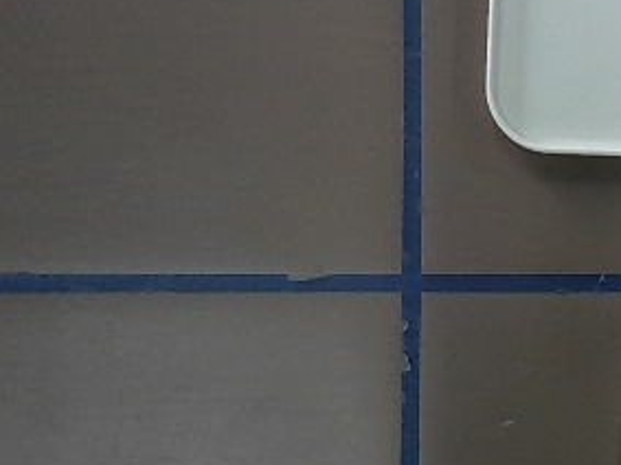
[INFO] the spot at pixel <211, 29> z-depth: 54.9 cm
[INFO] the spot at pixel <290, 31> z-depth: 54.6 cm
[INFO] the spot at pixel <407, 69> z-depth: 54.0 cm
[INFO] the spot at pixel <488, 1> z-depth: 53.8 cm
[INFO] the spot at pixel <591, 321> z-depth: 52.1 cm
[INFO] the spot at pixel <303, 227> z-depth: 53.7 cm
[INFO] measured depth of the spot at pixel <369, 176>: 53.7 cm
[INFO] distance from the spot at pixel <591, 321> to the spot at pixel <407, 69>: 16.5 cm
